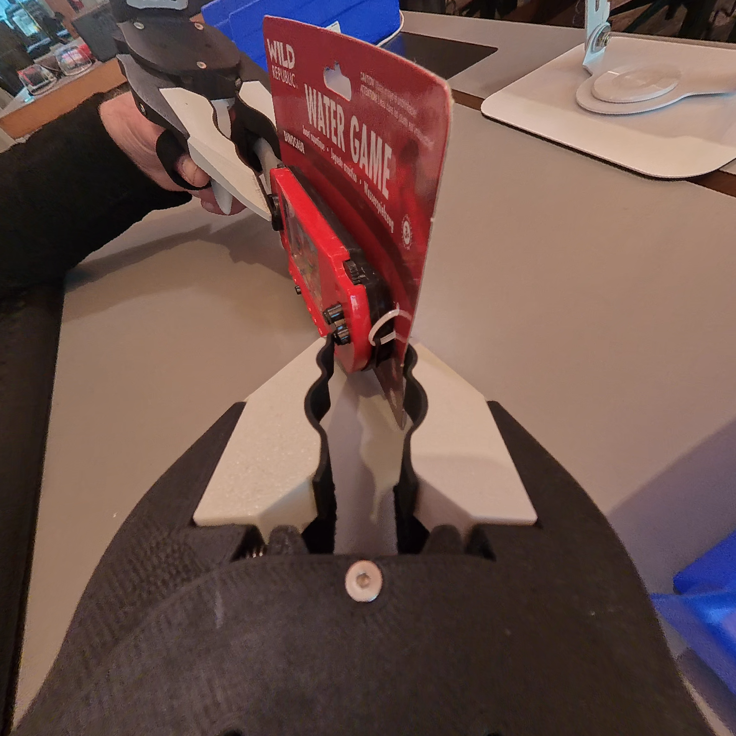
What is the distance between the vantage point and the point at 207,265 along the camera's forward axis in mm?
318

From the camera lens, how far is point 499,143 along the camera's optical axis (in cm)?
29.2

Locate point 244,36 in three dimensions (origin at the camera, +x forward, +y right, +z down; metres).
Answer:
(0.443, -0.177, -0.476)

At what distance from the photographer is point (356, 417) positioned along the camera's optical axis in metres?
0.190

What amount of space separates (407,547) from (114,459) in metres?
0.215

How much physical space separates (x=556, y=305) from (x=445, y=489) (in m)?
0.173

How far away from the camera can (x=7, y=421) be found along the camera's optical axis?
243mm

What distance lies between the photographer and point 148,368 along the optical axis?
262mm

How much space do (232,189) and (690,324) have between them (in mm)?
278

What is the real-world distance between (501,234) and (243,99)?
8.23 inches

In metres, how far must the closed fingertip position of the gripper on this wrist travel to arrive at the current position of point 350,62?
0.102

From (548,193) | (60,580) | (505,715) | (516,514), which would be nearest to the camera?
(505,715)

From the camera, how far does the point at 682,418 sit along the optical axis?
0.145 metres

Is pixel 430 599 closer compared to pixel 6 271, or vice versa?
pixel 430 599

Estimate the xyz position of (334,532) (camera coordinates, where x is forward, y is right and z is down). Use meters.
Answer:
(0.160, -0.018, 0.085)

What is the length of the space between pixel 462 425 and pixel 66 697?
8.4 centimetres

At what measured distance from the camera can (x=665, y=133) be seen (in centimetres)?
23.6

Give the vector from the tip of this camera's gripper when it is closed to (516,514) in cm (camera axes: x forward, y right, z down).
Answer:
(-8.9, 3.0, 4.5)

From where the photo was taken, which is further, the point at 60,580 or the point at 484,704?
the point at 60,580

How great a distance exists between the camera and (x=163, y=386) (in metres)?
0.247

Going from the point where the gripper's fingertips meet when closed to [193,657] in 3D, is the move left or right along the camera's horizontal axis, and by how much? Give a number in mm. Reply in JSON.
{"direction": "left", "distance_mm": 24}

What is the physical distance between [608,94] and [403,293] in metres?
0.321

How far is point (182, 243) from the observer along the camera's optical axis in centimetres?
35.5

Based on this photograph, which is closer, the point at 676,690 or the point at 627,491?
the point at 676,690

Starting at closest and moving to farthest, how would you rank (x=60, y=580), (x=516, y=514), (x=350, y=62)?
(x=516, y=514) < (x=350, y=62) < (x=60, y=580)

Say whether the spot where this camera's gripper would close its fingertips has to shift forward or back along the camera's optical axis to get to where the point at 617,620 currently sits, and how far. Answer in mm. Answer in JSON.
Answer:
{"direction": "back", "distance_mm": 104}

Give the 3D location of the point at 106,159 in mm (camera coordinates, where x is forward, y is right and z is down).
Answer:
(284, -240, -191)
